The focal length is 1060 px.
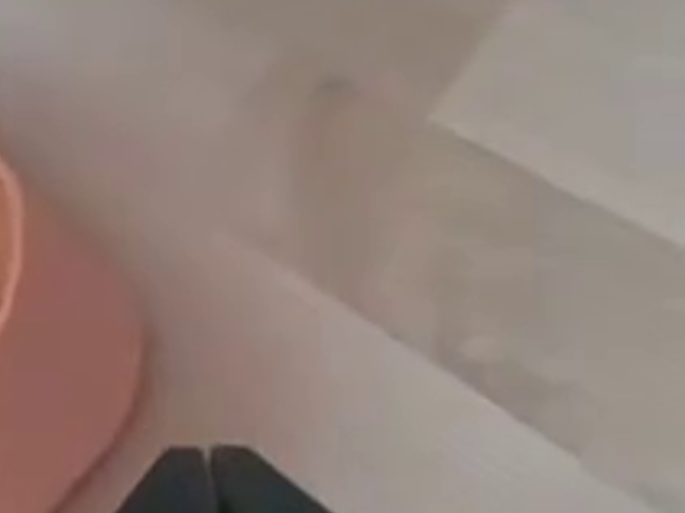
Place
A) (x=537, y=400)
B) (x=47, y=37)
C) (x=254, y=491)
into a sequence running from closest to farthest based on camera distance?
(x=254, y=491), (x=537, y=400), (x=47, y=37)

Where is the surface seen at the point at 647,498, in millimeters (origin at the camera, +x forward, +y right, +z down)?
(220, 58, 48)

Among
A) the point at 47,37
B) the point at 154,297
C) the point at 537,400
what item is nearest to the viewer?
the point at 537,400

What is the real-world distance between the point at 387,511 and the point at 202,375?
5.8cm

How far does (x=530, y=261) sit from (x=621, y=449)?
0.045 meters

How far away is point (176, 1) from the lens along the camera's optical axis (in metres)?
0.305

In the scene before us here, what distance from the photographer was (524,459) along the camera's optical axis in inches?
9.05

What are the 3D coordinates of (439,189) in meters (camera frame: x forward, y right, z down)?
(0.258, 0.021, -0.015)

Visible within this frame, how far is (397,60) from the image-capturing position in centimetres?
27.4

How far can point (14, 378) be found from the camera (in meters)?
0.204

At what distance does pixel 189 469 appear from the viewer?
96 millimetres

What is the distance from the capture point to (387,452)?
23.9 cm

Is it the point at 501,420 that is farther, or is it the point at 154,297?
the point at 154,297

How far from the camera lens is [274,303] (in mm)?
261

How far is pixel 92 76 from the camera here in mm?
307

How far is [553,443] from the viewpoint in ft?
0.752

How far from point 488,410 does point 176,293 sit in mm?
85

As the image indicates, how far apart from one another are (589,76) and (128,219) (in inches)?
4.67

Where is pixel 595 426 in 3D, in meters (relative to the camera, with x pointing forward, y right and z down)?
(0.228, 0.050, 0.035)

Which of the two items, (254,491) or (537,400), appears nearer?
(254,491)

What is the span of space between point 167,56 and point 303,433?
0.388ft

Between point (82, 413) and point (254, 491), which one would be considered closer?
point (254, 491)

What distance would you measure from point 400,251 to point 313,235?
0.023m
